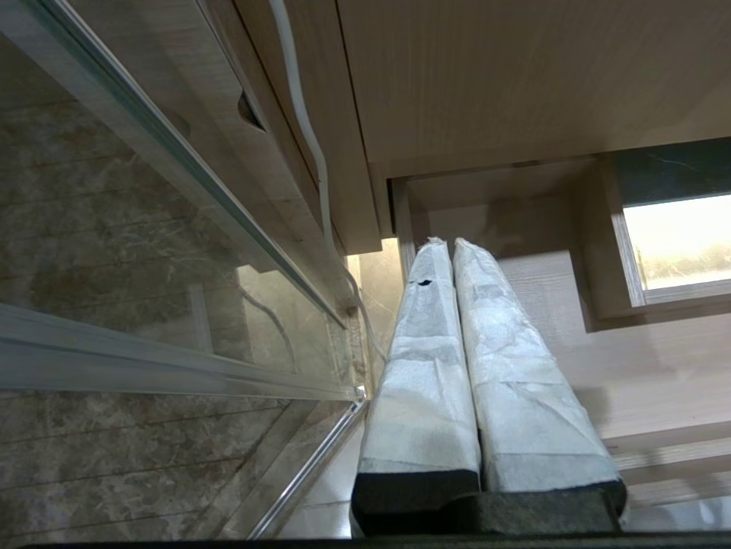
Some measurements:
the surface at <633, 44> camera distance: 33.0 centimeters
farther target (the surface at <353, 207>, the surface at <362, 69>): The surface at <353, 207>
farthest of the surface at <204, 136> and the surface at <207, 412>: The surface at <207, 412>
